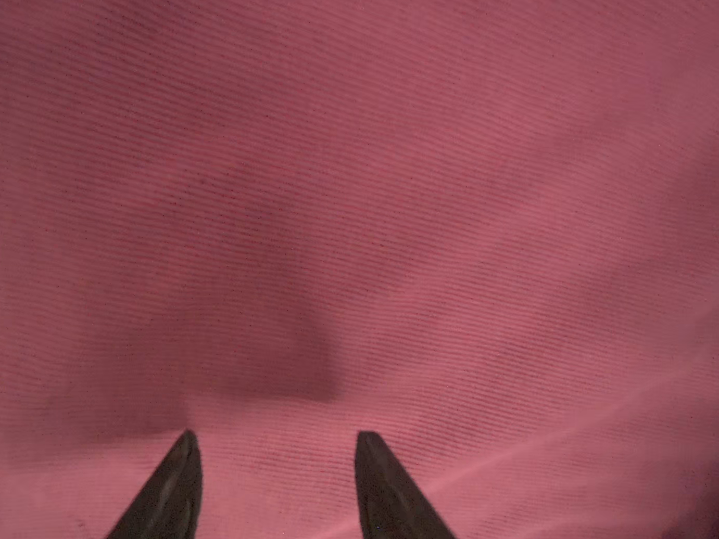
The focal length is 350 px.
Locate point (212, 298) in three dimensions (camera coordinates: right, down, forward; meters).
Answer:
(-0.042, 0.008, 0.094)

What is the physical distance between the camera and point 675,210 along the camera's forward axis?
13.6cm

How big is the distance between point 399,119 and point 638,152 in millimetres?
77

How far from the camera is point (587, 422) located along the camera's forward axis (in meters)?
0.15

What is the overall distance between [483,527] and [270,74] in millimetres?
168

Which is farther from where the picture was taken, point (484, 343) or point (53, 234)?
point (484, 343)

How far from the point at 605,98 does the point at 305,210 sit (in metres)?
0.09

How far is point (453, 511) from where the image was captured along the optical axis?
0.14m

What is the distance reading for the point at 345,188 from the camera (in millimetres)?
98

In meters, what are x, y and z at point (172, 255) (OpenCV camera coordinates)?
(-0.051, -0.004, 0.087)

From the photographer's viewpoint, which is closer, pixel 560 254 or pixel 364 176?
pixel 364 176

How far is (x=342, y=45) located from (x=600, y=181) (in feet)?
0.29

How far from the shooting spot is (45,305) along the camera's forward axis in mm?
78

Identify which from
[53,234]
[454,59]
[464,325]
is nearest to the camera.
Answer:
[53,234]

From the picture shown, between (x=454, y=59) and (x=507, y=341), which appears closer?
(x=454, y=59)

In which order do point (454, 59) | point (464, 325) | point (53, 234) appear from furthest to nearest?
point (464, 325), point (454, 59), point (53, 234)

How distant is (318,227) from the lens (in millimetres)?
99

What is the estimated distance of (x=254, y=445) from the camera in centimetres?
11.1

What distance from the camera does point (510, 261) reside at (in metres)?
0.12

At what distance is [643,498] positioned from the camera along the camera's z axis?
0.564 feet

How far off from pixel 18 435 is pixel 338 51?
0.13m

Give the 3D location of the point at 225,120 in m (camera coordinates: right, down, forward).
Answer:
(-0.034, -0.036, 0.083)
